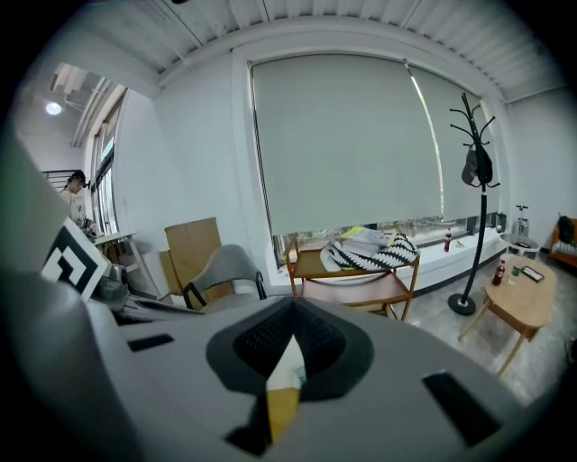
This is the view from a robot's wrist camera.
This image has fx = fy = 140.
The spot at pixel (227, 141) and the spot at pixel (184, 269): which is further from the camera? spot at pixel (184, 269)
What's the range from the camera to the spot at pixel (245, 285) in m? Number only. 1.099
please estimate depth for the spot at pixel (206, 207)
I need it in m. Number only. 0.975
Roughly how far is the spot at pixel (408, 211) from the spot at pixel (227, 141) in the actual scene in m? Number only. 1.617
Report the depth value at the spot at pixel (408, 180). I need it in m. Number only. 0.938
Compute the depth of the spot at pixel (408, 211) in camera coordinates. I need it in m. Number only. 0.999
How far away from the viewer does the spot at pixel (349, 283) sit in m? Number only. 0.833
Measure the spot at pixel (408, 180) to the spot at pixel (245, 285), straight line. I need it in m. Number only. 1.700
